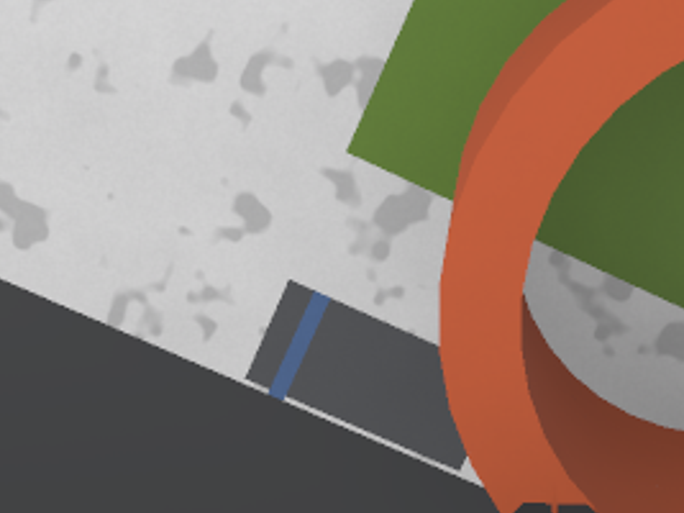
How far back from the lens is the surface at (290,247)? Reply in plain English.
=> Along the camera's viewing axis, the surface at (290,247) is 18.3 cm out.
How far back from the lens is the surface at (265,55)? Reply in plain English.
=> Along the camera's viewing axis, the surface at (265,55) is 17.4 cm out.
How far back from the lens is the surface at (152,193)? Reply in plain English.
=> Along the camera's viewing axis, the surface at (152,193) is 18.3 cm out.
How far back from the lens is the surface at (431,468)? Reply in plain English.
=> Along the camera's viewing axis, the surface at (431,468) is 19.1 cm out.
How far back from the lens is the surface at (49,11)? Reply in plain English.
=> Along the camera's viewing axis, the surface at (49,11) is 17.7 cm out.
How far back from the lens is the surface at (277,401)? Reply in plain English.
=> Along the camera's viewing axis, the surface at (277,401) is 19.1 cm out.
